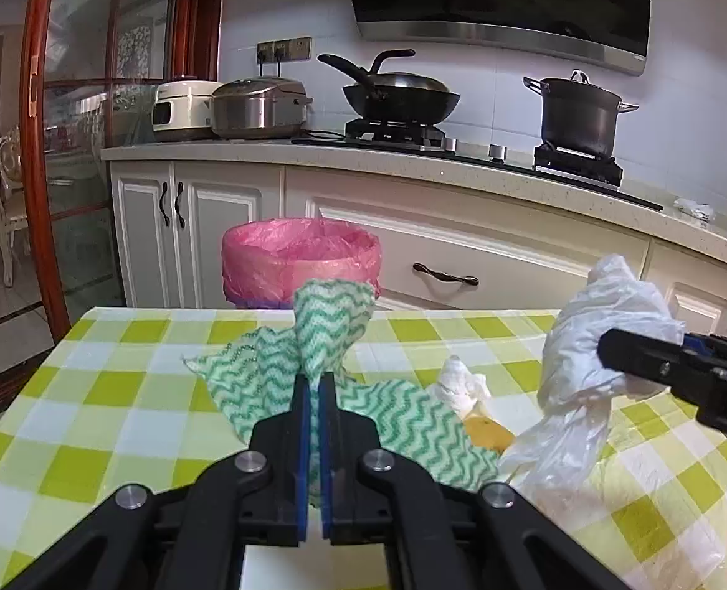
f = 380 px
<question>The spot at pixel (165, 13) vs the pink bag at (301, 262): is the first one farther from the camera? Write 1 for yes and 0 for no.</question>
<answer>1</answer>
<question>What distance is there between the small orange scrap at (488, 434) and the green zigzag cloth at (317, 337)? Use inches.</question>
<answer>roughly 8.4 inches</answer>
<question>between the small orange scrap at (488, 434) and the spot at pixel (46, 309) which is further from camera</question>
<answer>the spot at pixel (46, 309)</answer>
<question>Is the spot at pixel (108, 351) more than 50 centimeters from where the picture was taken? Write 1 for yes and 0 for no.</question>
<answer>0</answer>
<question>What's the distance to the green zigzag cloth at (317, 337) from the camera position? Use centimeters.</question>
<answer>roughly 13.0 centimeters</answer>
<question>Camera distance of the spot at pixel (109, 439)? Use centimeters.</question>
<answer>roughly 25.4 centimeters</answer>
